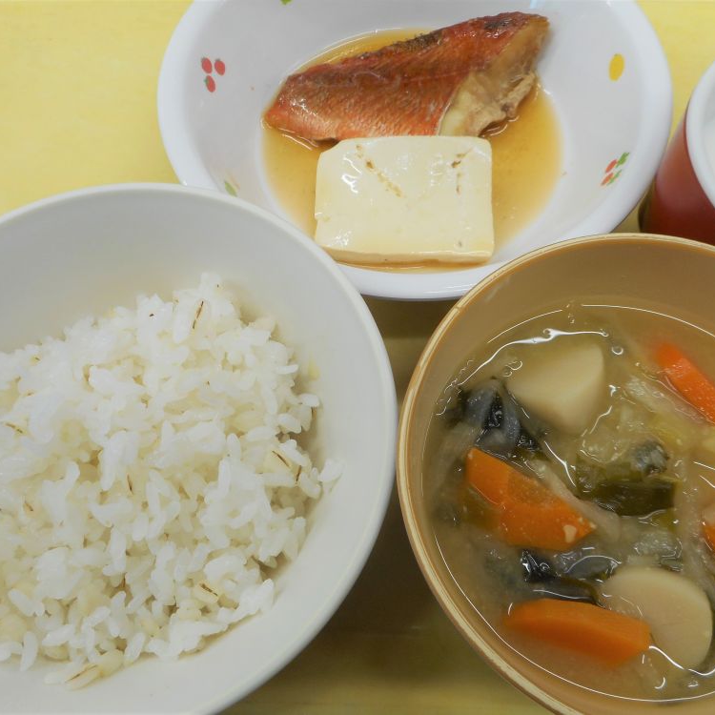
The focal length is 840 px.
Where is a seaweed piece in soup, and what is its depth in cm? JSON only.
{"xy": [627, 481], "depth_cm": 18.3}
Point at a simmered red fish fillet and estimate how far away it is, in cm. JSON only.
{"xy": [418, 83], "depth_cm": 28.2}
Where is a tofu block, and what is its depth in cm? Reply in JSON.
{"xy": [405, 199], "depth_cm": 25.1}
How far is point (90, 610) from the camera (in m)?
0.180
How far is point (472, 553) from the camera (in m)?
0.178
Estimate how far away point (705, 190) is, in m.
0.198
